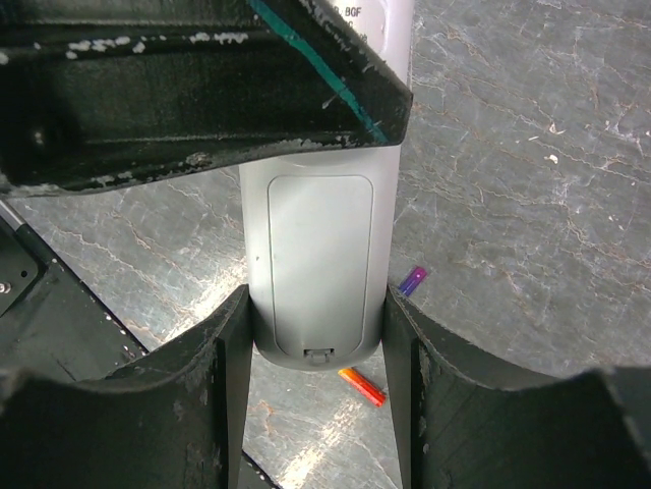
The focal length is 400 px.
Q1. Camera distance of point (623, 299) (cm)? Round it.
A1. around 31 cm

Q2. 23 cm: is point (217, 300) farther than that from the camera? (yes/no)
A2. yes

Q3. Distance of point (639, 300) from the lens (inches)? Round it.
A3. around 12 in

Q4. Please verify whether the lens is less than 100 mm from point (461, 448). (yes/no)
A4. yes

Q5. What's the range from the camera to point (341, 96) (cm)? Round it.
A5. around 8 cm

